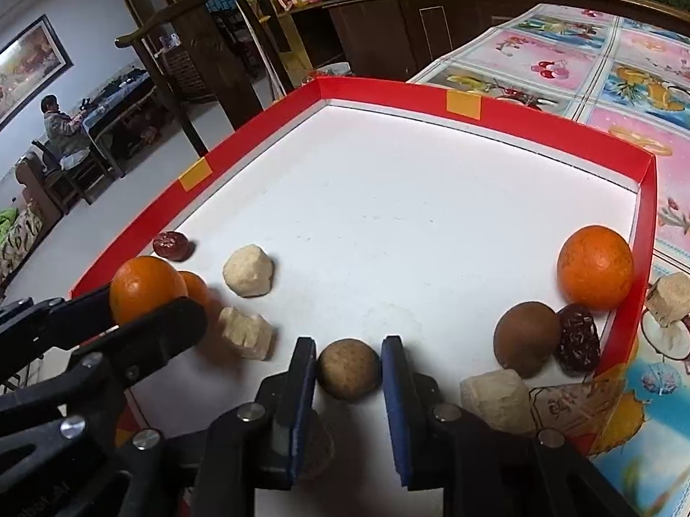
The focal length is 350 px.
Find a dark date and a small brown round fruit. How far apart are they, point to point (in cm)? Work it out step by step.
Dark date: at (578, 338), depth ≈ 9.6 cm
Small brown round fruit: at (348, 369), depth ≈ 11.1 cm
Difference across the image ≈ 7.9 cm
Depth difference = 11.1 - 9.6 = 1.5 cm
Straight-line distance = √(difference across the image² + depth difference²) = √(7.9² + 1.5²) = 8.0 cm
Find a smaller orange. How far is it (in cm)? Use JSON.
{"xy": [196, 288], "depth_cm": 14.7}
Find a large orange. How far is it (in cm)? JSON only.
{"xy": [148, 291], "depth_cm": 10.9}
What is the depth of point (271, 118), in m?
0.25
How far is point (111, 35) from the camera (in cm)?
301.4
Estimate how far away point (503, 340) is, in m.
0.10
